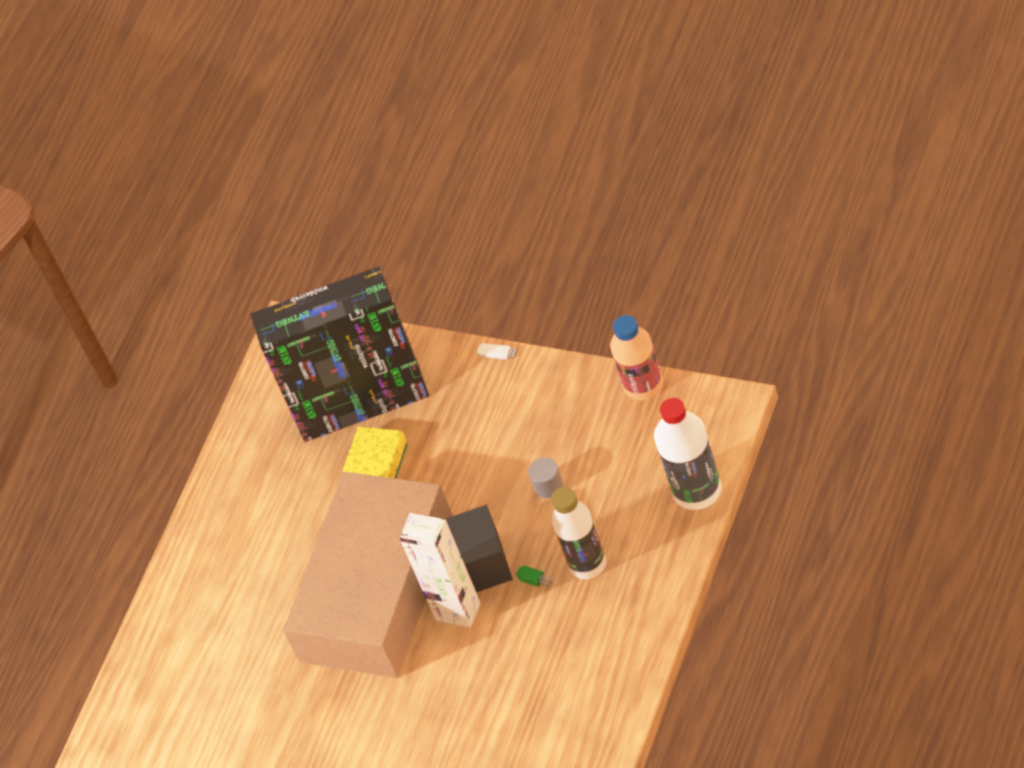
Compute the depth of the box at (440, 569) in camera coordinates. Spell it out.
four hundred two centimetres
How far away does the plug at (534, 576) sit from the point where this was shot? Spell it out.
four hundred thirteen centimetres
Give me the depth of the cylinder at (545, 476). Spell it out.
four hundred eighteen centimetres
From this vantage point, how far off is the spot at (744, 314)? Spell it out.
five hundred forty centimetres
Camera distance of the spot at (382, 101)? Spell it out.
five hundred eighty-three centimetres
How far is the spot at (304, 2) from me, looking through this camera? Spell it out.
six hundred centimetres
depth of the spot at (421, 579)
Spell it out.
four hundred six centimetres
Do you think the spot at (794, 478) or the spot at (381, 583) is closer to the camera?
the spot at (381, 583)
